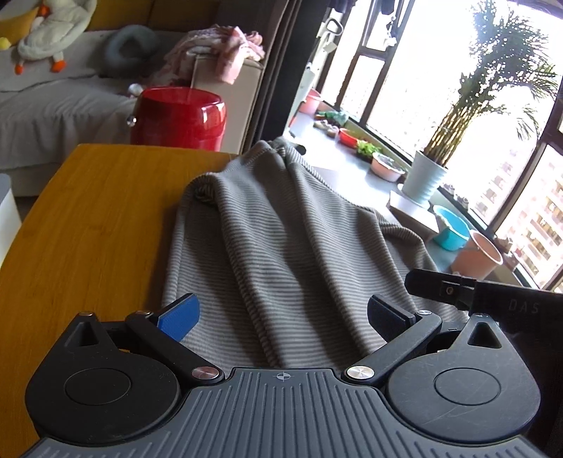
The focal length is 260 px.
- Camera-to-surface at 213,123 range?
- As far as I can tell, the surface at 213,123 is 58.5 centimetres from the camera.
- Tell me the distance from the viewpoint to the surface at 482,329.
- The surface at 482,329 has a depth from the camera of 7.2 centimetres.
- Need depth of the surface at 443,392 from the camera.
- Relative to the camera, the surface at 443,392 sits at a depth of 4.5 centimetres.
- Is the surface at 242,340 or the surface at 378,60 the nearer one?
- The nearer to the camera, of the surface at 242,340 and the surface at 378,60, is the surface at 242,340.
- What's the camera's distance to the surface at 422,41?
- In camera coordinates, the surface at 422,41 has a depth of 186.6 centimetres.
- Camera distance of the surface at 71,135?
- In camera coordinates, the surface at 71,135 has a depth of 64.7 centimetres.
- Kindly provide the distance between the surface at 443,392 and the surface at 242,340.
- Between the surface at 443,392 and the surface at 242,340, the distance is 15.3 centimetres.
